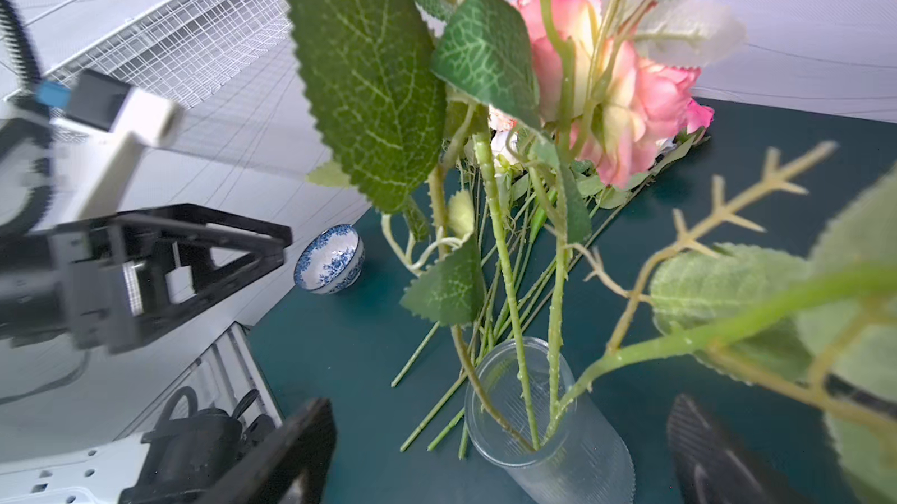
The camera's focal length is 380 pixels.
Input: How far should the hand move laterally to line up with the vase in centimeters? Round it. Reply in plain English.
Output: Close to 5cm to the right.
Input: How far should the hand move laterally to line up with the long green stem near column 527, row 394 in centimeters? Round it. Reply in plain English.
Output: Close to 2cm to the right.
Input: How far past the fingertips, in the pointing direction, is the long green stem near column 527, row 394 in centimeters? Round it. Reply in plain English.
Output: Around 9cm to go.
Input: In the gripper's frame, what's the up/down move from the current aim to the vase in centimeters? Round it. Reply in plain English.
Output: Moving 16cm down aligns it.
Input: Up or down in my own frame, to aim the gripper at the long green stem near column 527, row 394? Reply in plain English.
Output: Shift down.
